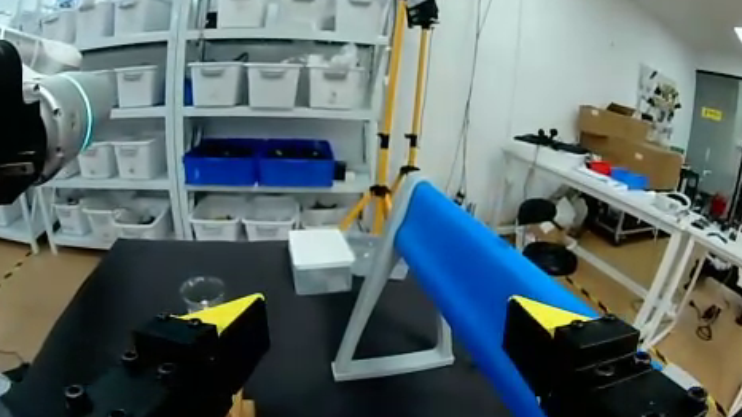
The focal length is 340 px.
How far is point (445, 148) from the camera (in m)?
2.60
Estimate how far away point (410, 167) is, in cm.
210.2
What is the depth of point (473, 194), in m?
2.82
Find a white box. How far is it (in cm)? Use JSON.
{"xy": [322, 261], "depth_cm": 54.0}
